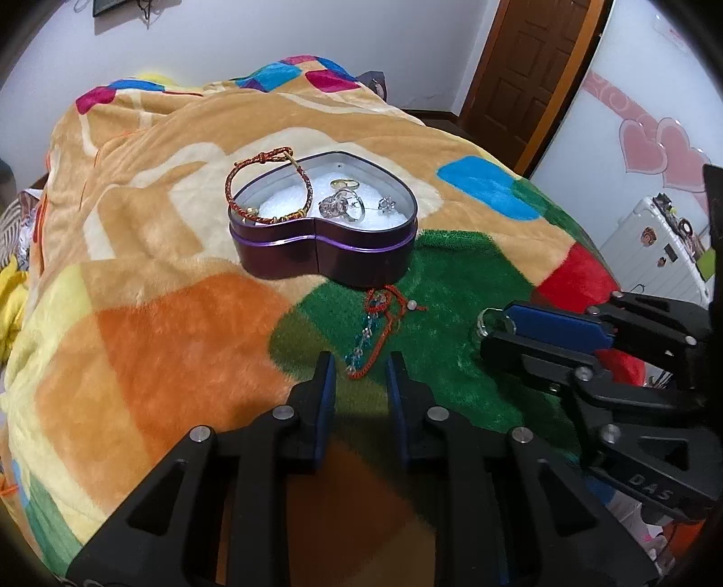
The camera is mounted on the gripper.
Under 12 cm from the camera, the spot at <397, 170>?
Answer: No.
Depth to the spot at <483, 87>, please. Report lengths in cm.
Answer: 145.7 cm.
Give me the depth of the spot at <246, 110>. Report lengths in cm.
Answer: 22.4 cm.
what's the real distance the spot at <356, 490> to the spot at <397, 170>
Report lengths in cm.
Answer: 22.5 cm.
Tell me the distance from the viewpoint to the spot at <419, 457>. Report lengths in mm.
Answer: 65 mm.
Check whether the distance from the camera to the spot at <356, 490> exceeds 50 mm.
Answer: Yes.
